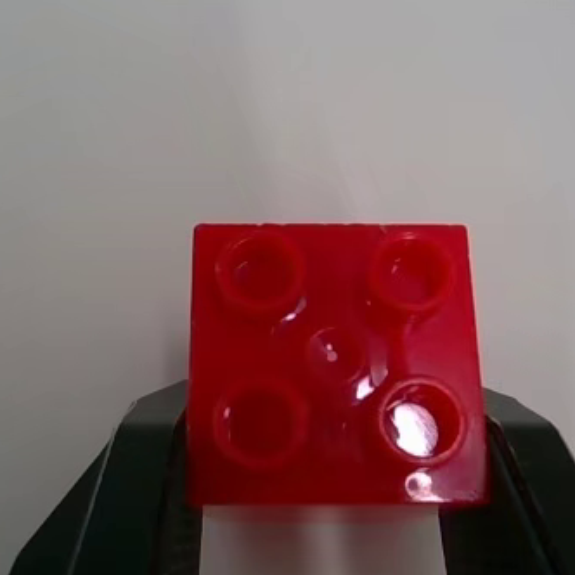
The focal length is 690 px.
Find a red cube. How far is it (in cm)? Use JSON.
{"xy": [335, 364], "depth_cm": 7.5}
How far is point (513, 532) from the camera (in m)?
0.066
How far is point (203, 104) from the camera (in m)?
0.129
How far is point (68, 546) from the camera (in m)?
0.062
